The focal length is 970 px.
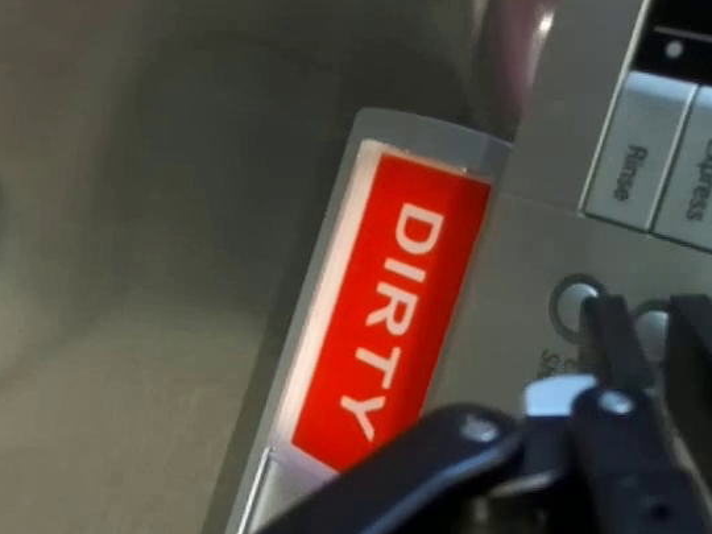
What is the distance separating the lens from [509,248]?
202mm

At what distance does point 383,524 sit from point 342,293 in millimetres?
140

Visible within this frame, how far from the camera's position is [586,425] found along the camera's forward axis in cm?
12.0

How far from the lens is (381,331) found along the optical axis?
0.23 meters

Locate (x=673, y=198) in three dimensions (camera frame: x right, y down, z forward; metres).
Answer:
(0.061, -0.013, 0.179)

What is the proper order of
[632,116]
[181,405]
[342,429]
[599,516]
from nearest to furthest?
1. [599,516]
2. [632,116]
3. [342,429]
4. [181,405]

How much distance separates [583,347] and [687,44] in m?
0.07

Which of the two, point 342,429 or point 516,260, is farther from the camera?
point 342,429

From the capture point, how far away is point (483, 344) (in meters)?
0.20

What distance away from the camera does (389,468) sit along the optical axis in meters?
0.11

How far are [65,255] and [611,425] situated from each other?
0.816 feet

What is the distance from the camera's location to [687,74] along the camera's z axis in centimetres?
18.0

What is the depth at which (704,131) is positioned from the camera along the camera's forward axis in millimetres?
177

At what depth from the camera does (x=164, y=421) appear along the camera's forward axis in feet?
0.94

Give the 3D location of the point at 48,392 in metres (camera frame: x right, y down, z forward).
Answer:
(-0.097, 0.040, 0.328)

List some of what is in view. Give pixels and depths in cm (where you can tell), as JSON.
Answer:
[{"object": "red DIRTY sign", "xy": [394, 303], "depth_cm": 23.0}, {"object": "round button", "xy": [576, 306]}]

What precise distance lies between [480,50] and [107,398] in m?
0.16

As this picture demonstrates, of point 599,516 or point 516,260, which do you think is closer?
point 599,516
